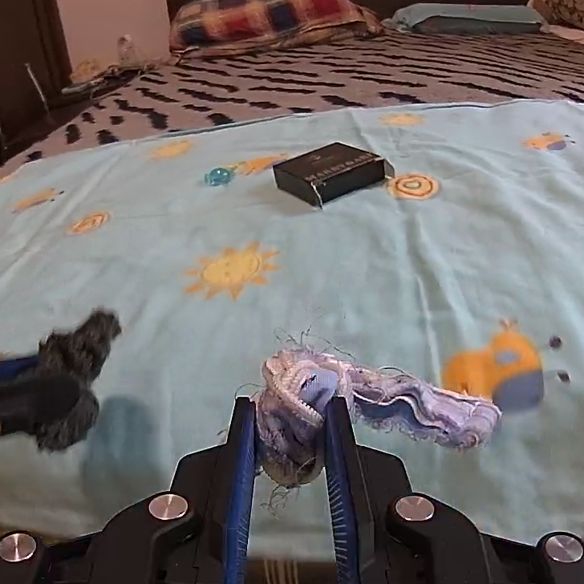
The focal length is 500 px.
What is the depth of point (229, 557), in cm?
6.6
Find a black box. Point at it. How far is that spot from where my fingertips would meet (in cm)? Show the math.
Where the fingertips would meet: pixel (287, 431), depth ≈ 12.9 cm
Black box: pixel (332, 170), depth ≈ 38.7 cm
Forward = object depth - fingertip depth = 38.7 - 12.9 = 25.8 cm
Right of the fingertips ≈ 3.8 cm
Down from the fingertips ≈ -13.6 cm
Total distance = √(forward² + right² + down²) = √(25.8² + 3.8² + (-13.6)²) = 29.4 cm
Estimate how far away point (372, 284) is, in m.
0.272
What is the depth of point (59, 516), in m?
0.209
